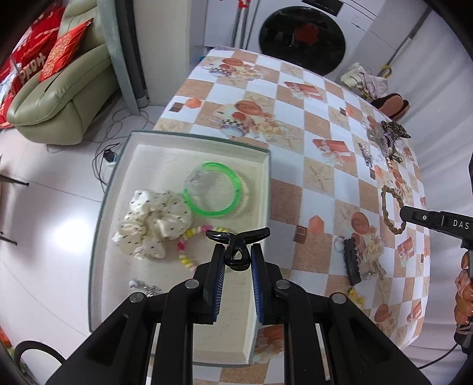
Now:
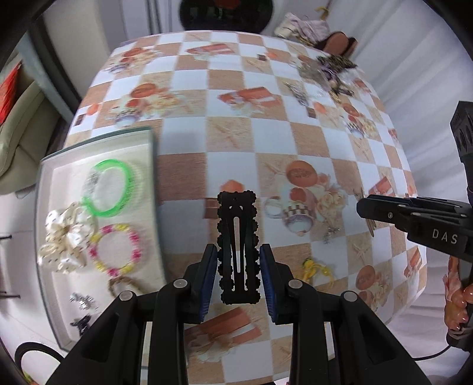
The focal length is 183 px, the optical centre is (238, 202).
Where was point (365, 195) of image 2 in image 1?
[395, 249]
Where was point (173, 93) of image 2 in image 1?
[277, 122]
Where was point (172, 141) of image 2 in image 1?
[277, 168]
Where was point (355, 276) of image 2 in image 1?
[375, 310]
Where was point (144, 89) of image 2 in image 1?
[249, 107]
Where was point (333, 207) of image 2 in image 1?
[374, 253]
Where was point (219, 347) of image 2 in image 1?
[272, 350]
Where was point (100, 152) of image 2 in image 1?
[203, 151]
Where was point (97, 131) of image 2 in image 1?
[199, 127]
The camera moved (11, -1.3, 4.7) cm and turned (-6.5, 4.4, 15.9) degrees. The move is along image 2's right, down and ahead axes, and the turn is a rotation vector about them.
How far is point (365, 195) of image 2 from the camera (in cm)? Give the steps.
Match in image 1: (395, 249)
Lens distortion: too large to triangulate
Estimated depth: about 26.9 cm
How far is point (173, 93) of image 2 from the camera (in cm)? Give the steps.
Match in image 1: (277, 122)
Lens distortion: too large to triangulate
Estimated depth: about 25.3 cm
